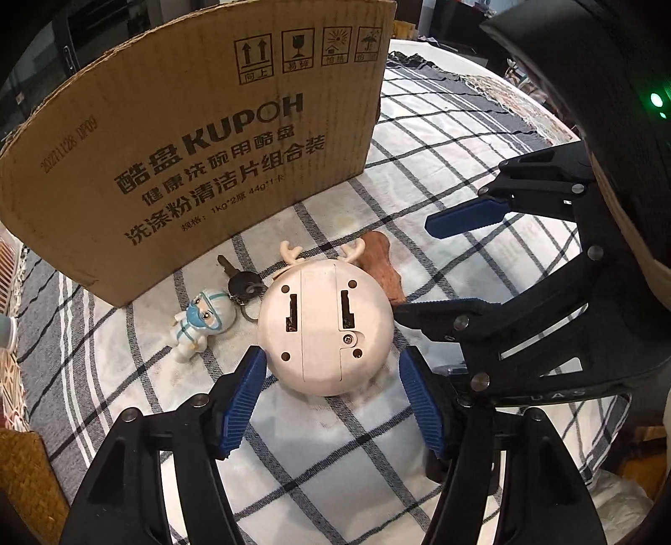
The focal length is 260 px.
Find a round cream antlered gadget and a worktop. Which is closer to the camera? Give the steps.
Round cream antlered gadget: at (325, 325), depth ≈ 11.7 cm
Worktop: at (440, 138), depth ≈ 24.1 cm
Depths: 11.7 < 24.1
Closer: round cream antlered gadget
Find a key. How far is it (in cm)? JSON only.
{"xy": [239, 279], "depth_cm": 15.7}
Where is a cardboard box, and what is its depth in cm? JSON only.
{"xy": [197, 168], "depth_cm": 10.8}
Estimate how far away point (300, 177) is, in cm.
16.4
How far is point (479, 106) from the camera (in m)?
0.305
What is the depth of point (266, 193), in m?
0.158
